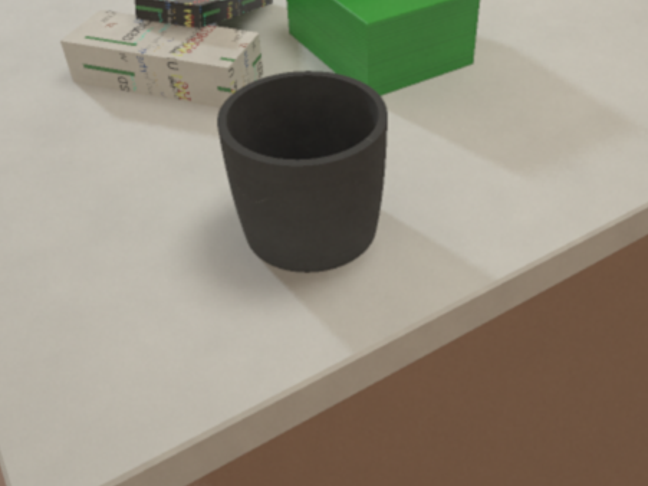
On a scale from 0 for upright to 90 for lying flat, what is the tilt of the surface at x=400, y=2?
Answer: About 90 degrees.
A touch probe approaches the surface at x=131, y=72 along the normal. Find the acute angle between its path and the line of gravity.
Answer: About 90 degrees.
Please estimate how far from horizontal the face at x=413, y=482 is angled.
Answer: About 0 degrees.
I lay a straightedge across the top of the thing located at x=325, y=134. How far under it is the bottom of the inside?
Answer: About 67 mm.
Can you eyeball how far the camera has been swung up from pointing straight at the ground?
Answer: About 47 degrees.
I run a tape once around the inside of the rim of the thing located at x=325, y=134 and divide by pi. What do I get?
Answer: About 74 mm.
